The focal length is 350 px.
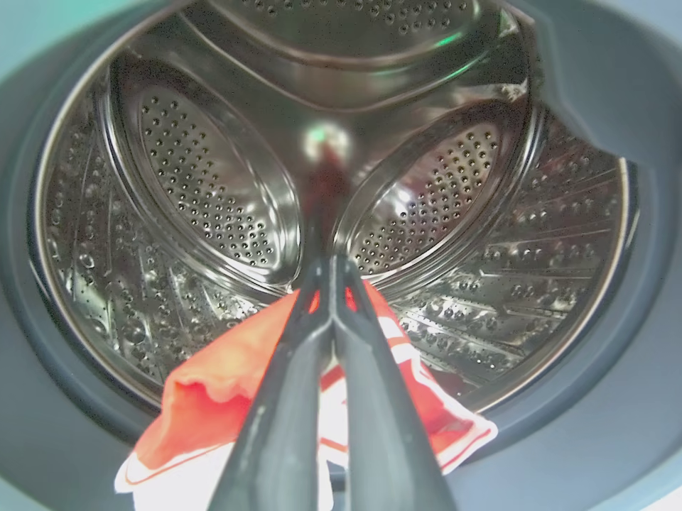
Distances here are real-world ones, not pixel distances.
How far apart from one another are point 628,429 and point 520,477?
0.08m

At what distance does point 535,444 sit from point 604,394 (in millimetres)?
58

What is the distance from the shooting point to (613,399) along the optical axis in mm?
197

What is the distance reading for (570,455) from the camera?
0.21 m

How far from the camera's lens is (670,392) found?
16.3 cm

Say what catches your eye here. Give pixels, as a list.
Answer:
- shiny perforated drum (207,178)

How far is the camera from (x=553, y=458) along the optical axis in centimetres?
21.7

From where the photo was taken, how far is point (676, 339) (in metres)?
0.16

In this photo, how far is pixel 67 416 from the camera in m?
0.17

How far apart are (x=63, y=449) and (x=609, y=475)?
0.28 metres

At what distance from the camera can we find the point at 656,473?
6.51 inches

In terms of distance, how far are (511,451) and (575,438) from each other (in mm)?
44

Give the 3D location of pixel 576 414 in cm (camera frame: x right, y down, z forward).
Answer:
(14.6, 9.9, 21.6)

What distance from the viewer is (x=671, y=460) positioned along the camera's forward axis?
6.27 inches

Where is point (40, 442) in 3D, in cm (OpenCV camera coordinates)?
(-13.5, 8.4, 15.2)
